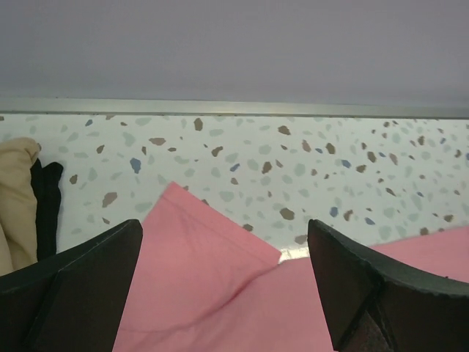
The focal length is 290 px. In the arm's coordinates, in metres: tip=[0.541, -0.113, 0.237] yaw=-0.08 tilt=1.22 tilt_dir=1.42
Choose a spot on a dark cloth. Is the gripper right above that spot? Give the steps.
Dark cloth: pixel (45, 179)
Where the gripper would land: (197, 262)
Gap right in the picture ≈ -0.180 m
Gap up in the picture ≈ 0.087 m
Picture right, in the arm's axes = (cos(yaw), sin(yaw)) = (cos(-0.08), sin(-0.08)) = (0.997, -0.080)
Picture up, in the arm's axes = (-sin(yaw), cos(yaw)) = (0.080, 0.997)
Move = gap right · picture right + gap up · picture up = -0.180 · (0.997, -0.080) + 0.087 · (0.080, 0.997) = (-0.172, 0.101) m
Target = tip + move = (0.541, -0.113) + (-0.172, 0.101) = (0.369, -0.012) m
Length of the move = √((-0.172)² + 0.101²) = 0.199 m
Lined up (within 0.02 m)? 0.199 ≥ 0.02, so no
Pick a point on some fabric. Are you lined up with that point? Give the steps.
Fabric: pixel (210, 290)
Where the gripper would land: (197, 262)
Gap right in the picture ≈ 0.018 m
Gap up in the picture ≈ -0.031 m
Picture right, in the arm's axes = (cos(yaw), sin(yaw)) = (cos(-0.08), sin(-0.08)) = (0.997, -0.080)
Picture up, in the arm's axes = (-sin(yaw), cos(yaw)) = (0.080, 0.997)
Move = gap right · picture right + gap up · picture up = 0.018 · (0.997, -0.080) + (-0.031) · (0.080, 0.997) = (0.015, -0.032) m
Target = tip + move = (0.541, -0.113) + (0.015, -0.032) = (0.556, -0.145) m
Length of the move = √(0.015² + (-0.032)²) = 0.035 m
Lined up (within 0.02 m)? 0.035 ≥ 0.02, so no
